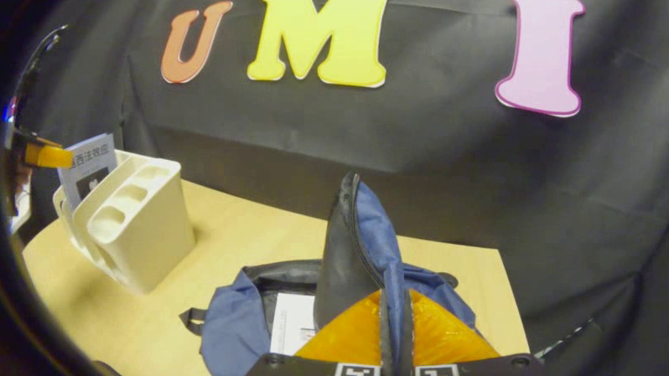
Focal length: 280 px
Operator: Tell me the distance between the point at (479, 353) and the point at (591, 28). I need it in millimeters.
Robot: 587
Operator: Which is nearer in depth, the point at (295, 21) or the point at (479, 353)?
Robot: point at (479, 353)
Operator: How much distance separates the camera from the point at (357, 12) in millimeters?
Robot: 461
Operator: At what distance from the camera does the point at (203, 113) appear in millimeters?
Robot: 718
